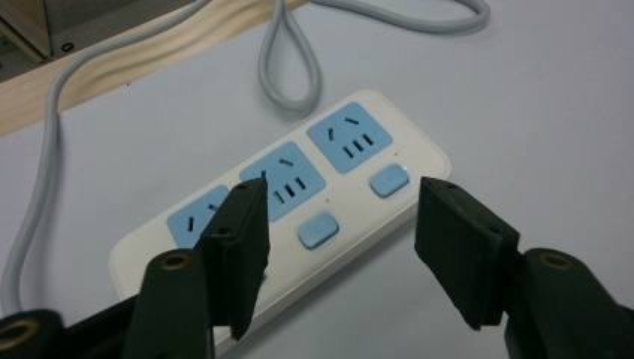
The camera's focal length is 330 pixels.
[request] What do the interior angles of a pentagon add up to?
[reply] The interior angles of a pentagon add up to 540 degrees.
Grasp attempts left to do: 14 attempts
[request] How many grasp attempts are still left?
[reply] There are 14 grasp attempts left.
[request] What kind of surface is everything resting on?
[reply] It is resting on a plain, pale grey or white flat surface with a wooden edge.
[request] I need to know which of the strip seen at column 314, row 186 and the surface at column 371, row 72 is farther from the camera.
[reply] The surface at column 371, row 72
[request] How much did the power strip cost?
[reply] Can't tell from the photo.
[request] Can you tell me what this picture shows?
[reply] A white power strip with blue socket panels and blue switches lies between two black gripper fingers, with a grey cable looping behind it.
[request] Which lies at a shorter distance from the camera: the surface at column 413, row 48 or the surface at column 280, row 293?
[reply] The surface at column 280, row 293
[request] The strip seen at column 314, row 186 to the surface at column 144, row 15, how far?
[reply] Roughly 156.4 cm
